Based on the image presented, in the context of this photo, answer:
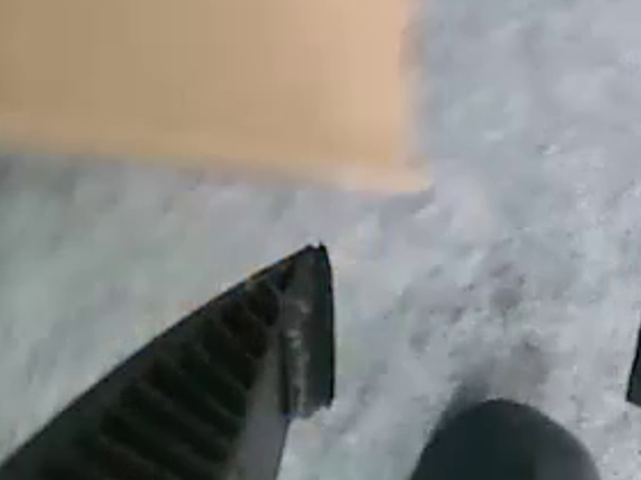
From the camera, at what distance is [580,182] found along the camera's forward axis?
27.7cm

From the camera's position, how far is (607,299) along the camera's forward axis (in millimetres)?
302

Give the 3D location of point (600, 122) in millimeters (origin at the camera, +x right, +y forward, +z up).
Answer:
(76, 275, 31)

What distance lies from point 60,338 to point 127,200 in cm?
2.7

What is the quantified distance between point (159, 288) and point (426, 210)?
0.228 feet

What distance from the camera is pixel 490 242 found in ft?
0.855

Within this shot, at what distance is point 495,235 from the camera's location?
0.261 metres

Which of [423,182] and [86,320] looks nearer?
[86,320]

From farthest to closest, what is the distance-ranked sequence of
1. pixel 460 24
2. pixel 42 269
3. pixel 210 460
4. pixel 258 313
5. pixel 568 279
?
1. pixel 568 279
2. pixel 460 24
3. pixel 42 269
4. pixel 258 313
5. pixel 210 460

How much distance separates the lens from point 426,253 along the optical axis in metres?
0.247

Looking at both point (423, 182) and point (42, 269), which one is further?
point (423, 182)

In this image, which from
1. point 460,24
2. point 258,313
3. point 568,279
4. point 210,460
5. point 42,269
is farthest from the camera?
point 568,279

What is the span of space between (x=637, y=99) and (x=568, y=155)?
0.031m

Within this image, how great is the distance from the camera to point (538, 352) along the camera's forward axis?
287 mm

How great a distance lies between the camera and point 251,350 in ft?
0.382

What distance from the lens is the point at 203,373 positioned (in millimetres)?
111

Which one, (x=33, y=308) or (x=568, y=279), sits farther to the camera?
(x=568, y=279)

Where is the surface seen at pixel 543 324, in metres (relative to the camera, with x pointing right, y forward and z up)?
(0.061, 0.285, -0.024)

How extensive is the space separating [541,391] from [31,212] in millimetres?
165

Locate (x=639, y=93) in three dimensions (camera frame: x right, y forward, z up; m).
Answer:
(0.090, 0.283, 0.041)

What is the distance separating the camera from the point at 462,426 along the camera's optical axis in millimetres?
265

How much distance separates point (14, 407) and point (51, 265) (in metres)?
0.026
